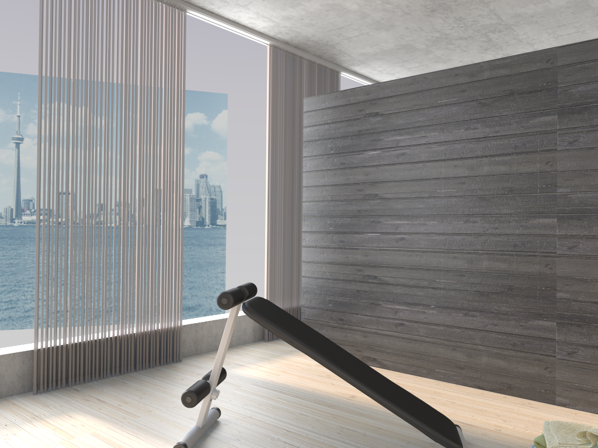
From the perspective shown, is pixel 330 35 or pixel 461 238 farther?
pixel 330 35

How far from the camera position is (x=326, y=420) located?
9.19 ft

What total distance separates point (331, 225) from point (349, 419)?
172 cm

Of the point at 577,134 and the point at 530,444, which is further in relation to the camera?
the point at 577,134

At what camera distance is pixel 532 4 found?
13.0ft

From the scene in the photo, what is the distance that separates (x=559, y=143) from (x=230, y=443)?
249 cm

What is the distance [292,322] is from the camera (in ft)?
8.21

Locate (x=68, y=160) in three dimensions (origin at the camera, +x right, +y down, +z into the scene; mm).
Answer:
(-1477, -410, 3321)

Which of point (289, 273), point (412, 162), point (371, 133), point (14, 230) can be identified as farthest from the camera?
point (14, 230)

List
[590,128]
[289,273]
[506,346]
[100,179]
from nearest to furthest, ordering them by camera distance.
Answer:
[590,128] → [506,346] → [100,179] → [289,273]

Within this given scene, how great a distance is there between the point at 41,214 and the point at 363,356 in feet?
99.6

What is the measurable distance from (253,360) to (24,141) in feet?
100

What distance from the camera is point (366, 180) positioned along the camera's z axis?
396 cm

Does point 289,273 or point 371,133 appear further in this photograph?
point 289,273

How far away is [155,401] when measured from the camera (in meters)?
3.07

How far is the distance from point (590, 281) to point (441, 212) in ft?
3.26

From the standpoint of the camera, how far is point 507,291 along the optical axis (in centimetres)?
327

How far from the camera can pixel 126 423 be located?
273 centimetres

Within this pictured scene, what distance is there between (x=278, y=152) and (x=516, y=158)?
2250mm

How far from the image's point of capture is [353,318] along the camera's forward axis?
4.02m

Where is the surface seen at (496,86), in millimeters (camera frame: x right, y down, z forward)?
(1271, -888, 3329)

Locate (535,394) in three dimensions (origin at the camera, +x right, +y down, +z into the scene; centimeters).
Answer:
(144, 103, 315)

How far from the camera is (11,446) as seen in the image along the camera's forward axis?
242 cm
